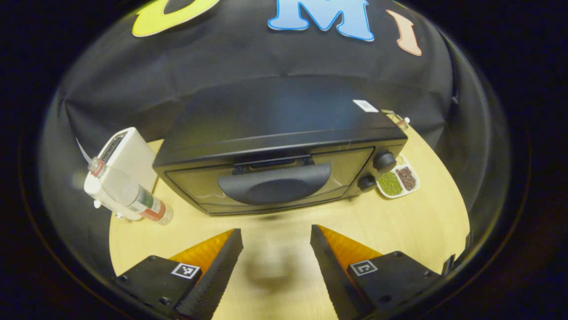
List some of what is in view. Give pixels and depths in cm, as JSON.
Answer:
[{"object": "pale wooden table", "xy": [400, 216], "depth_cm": 27.0}]

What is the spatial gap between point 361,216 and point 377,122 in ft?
0.720

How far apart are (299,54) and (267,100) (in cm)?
32.9

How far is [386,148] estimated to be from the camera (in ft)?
0.566

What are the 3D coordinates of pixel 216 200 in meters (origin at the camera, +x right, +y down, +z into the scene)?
(-0.101, 0.070, 0.216)

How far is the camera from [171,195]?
1.023 feet

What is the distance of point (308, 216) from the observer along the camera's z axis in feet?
0.953

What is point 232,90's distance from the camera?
26.1 cm

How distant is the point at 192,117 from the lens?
197 mm

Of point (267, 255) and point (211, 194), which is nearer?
point (211, 194)

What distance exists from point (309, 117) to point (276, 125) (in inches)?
1.70

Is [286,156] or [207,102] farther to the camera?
[207,102]

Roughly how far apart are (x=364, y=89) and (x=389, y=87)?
0.155m

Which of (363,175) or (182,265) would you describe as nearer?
(182,265)

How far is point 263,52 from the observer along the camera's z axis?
1.203 feet

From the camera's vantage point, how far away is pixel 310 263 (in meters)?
0.220

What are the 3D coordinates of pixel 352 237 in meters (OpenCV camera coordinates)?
(0.137, 0.170, 0.252)

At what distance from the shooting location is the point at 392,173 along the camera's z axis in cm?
34.2
